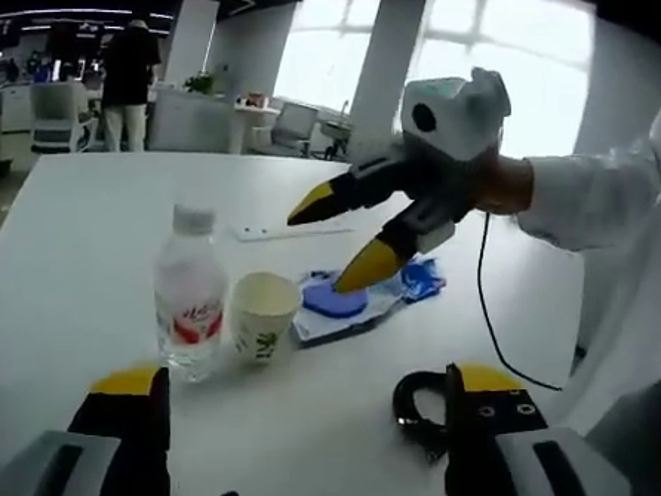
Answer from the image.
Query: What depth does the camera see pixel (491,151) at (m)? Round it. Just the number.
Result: 0.21
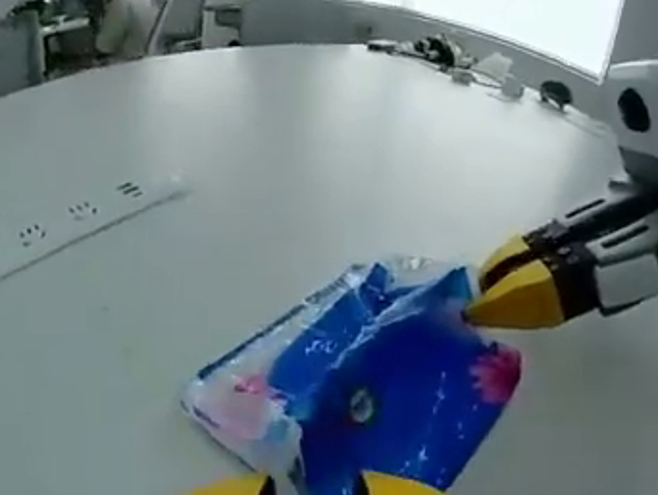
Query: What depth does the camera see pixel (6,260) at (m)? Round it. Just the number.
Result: 0.20
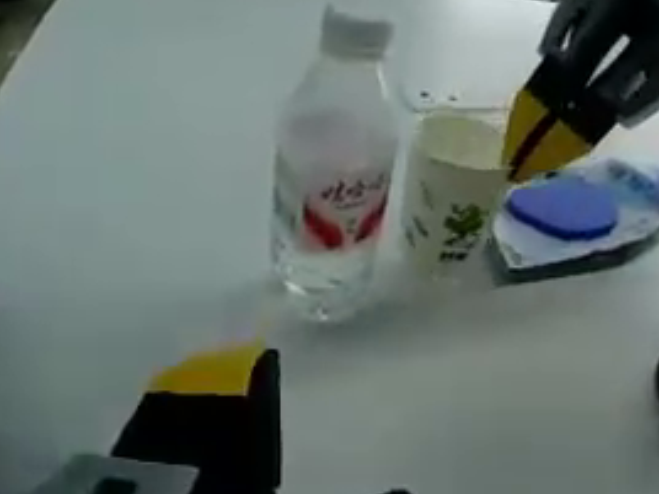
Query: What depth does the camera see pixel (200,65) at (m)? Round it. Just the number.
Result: 0.55
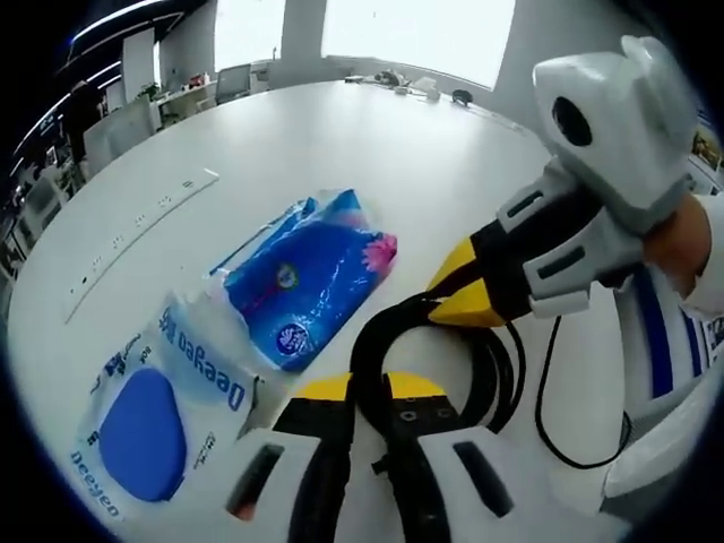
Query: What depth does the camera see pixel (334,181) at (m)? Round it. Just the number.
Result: 0.26
